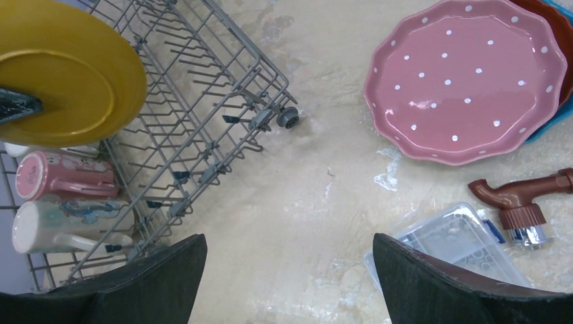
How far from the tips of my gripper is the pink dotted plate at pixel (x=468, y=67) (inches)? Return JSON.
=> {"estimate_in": 12.4}
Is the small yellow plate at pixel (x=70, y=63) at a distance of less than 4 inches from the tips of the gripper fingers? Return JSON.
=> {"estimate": false}
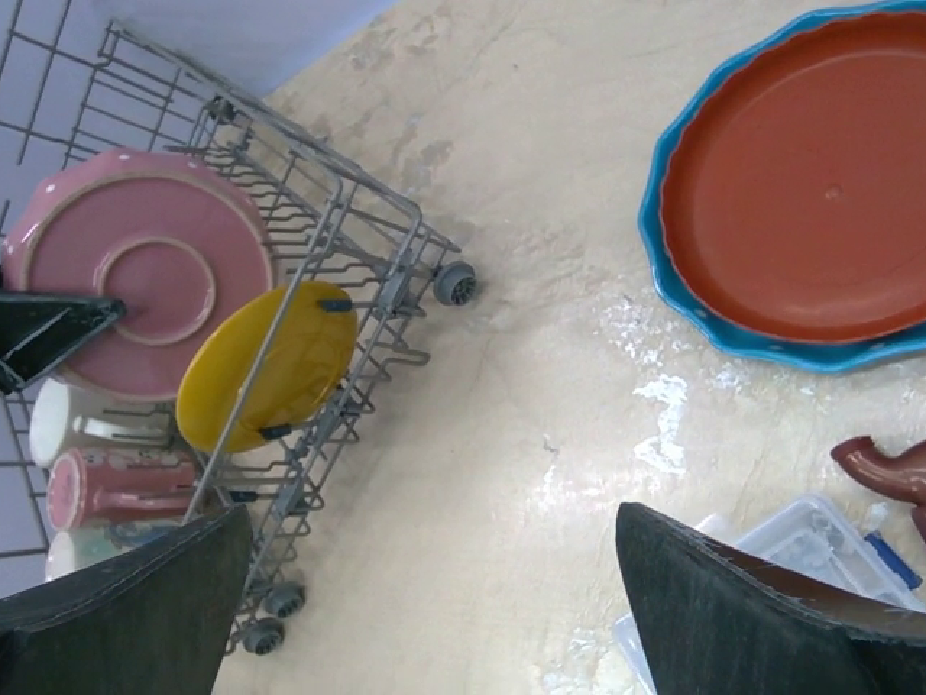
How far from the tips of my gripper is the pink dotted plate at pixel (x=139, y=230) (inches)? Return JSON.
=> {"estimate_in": 14.8}
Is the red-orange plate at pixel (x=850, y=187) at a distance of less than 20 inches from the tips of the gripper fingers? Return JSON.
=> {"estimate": true}
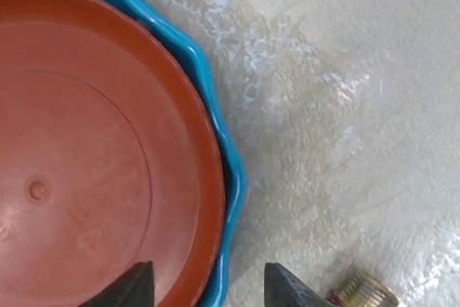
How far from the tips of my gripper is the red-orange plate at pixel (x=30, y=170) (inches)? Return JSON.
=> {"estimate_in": 4.2}
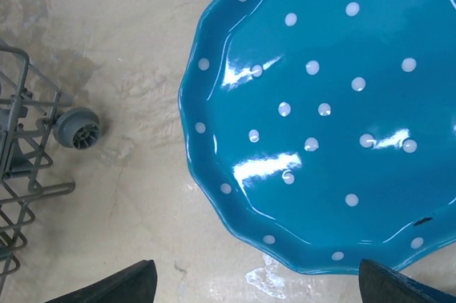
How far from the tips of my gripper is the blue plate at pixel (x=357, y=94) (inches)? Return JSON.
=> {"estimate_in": 4.6}
